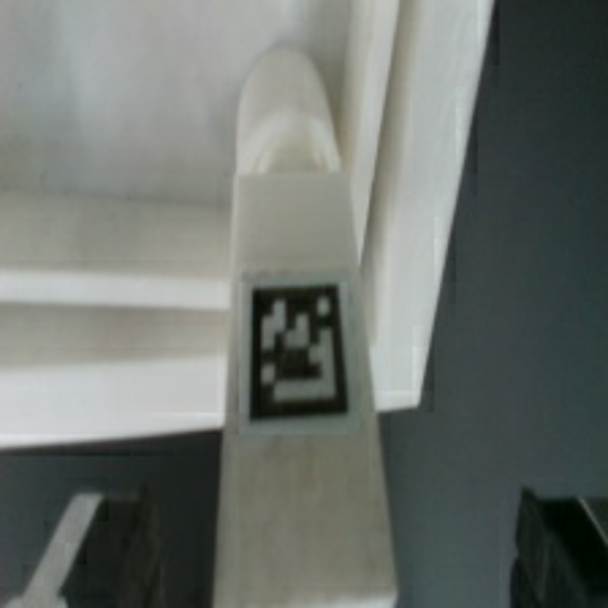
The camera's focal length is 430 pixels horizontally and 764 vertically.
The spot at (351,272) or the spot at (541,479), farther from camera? spot at (541,479)
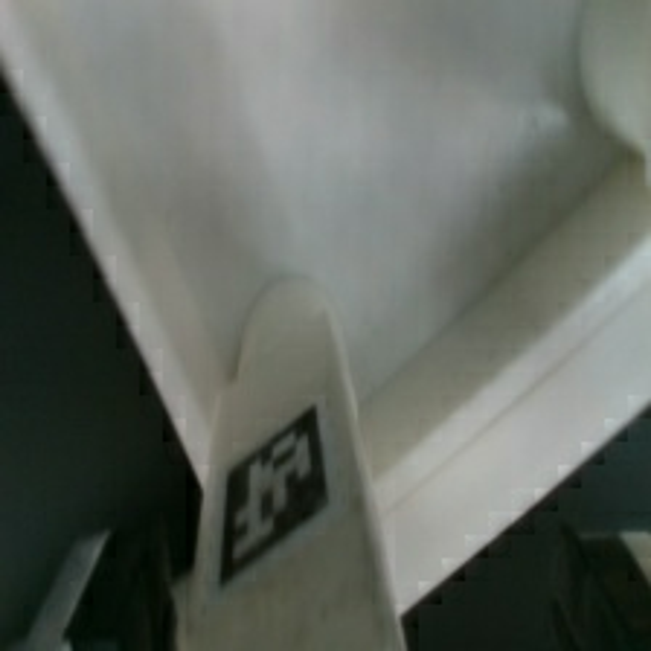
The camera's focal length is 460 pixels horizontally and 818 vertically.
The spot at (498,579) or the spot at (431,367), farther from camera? spot at (498,579)
